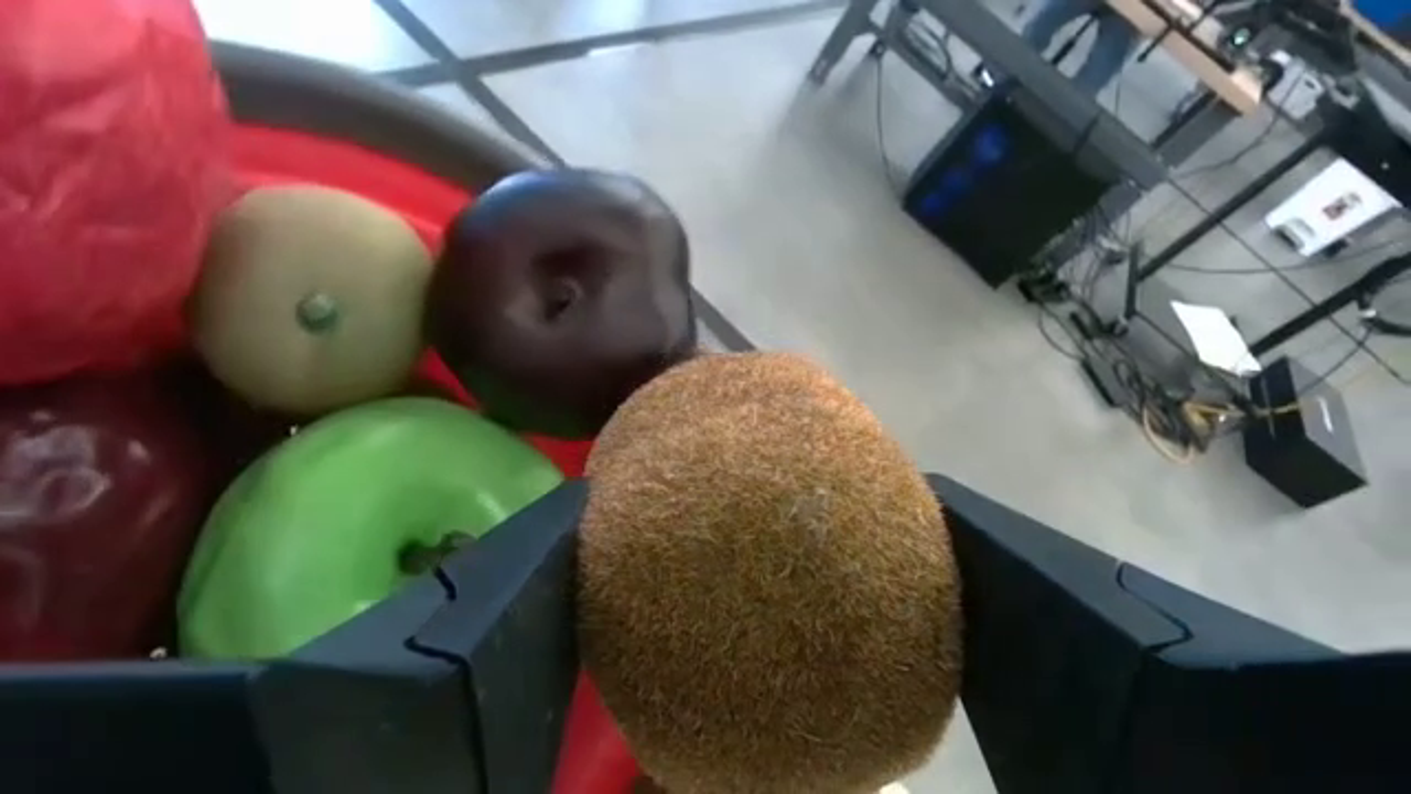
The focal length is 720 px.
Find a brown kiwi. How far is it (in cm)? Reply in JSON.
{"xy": [772, 581], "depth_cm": 8.1}
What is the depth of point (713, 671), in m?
0.081
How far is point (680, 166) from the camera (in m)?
2.123
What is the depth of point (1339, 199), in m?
3.497
